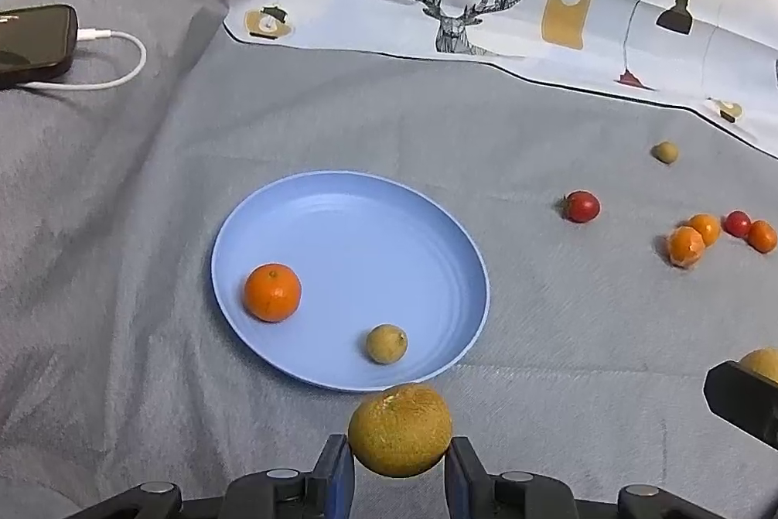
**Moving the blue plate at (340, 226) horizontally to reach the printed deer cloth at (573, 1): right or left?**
right

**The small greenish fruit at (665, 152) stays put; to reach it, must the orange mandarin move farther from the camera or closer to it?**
farther

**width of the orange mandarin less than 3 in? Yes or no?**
yes

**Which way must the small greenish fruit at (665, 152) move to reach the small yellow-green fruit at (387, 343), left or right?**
left

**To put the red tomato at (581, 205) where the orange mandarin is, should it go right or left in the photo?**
left

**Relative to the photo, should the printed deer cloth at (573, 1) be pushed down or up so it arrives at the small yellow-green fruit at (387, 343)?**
down

